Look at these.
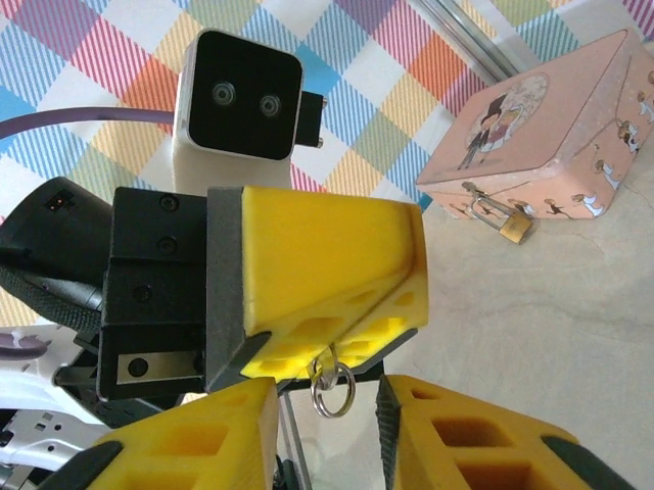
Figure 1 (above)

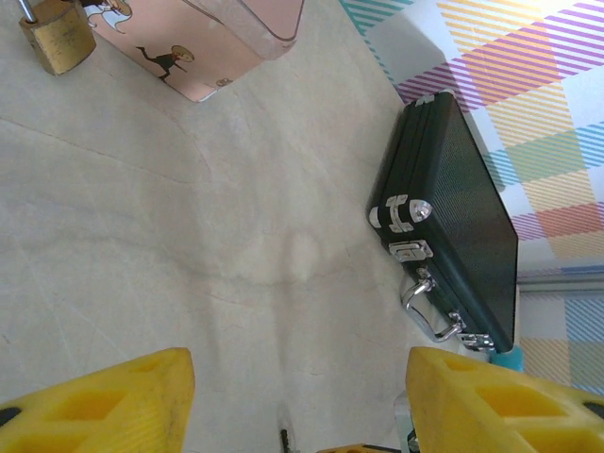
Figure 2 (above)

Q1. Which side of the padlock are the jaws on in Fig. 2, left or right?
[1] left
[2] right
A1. 2

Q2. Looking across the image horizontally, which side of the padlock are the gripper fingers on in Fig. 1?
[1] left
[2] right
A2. 1

